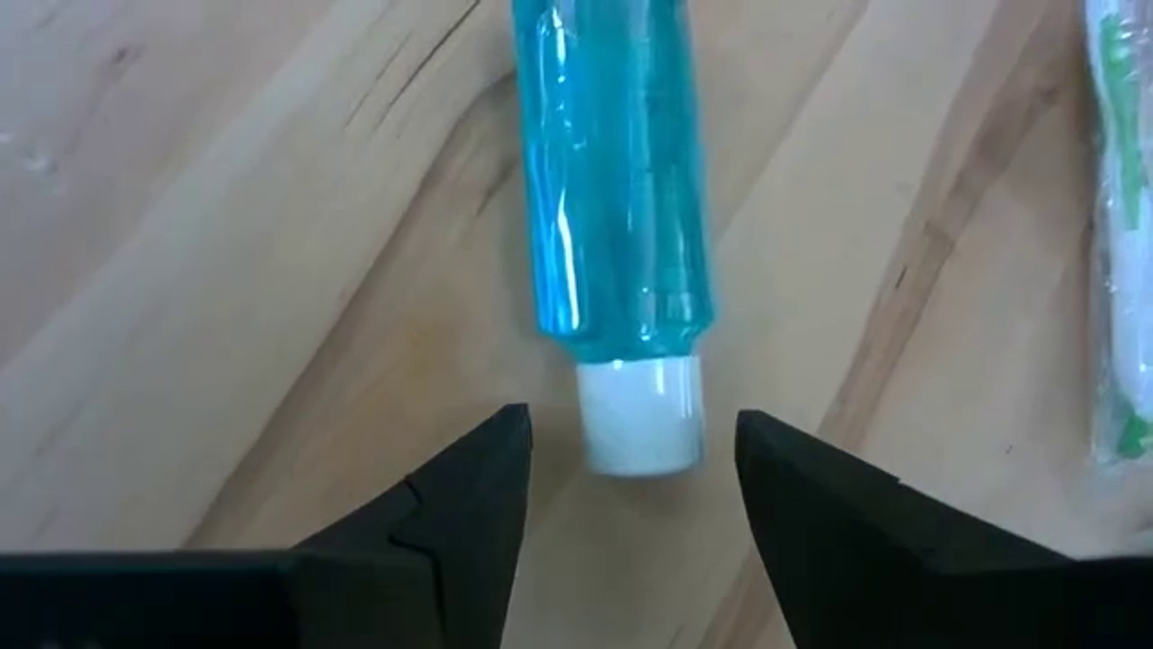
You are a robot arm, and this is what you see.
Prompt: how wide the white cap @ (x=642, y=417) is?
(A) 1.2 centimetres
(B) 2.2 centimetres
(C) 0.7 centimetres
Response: B

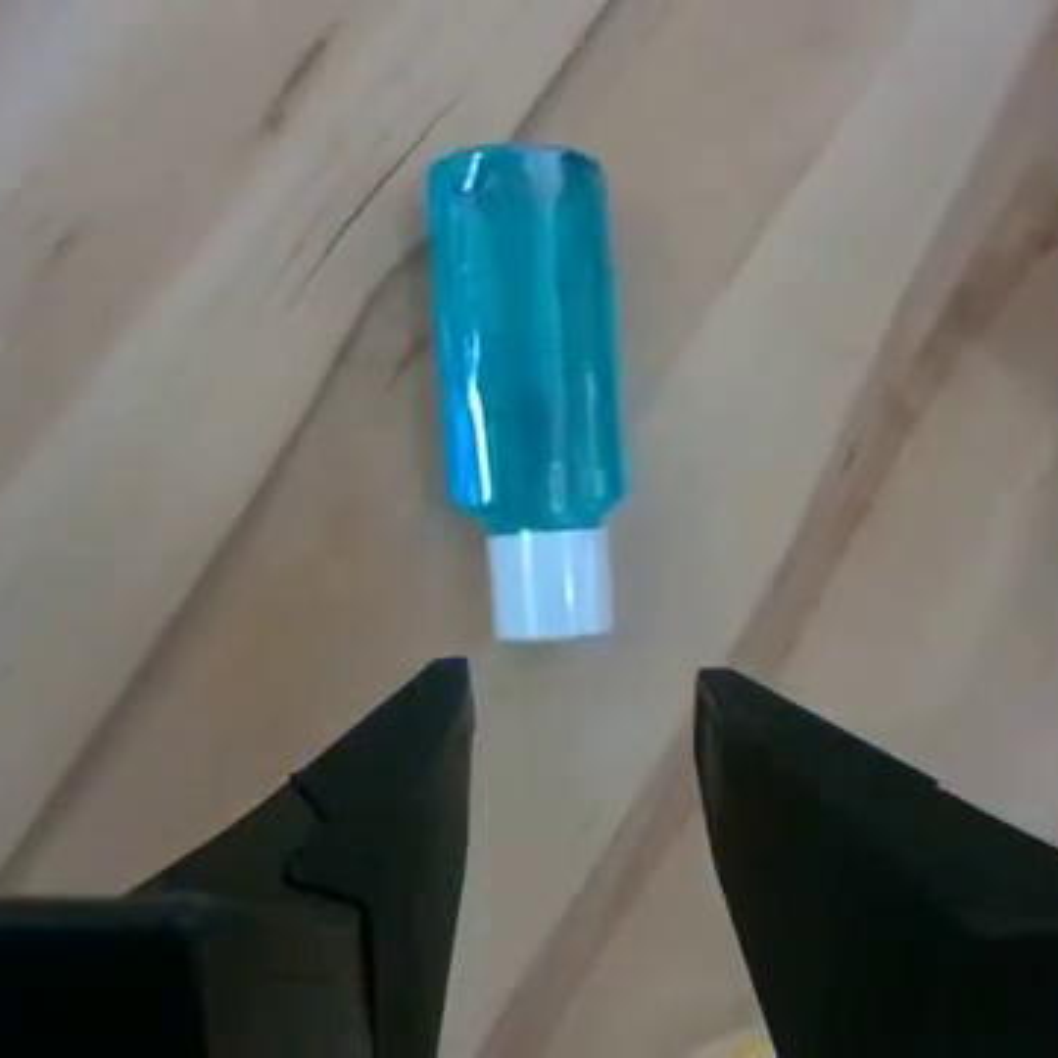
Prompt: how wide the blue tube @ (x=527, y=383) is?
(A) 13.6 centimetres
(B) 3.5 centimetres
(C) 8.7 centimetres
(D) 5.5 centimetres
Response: B

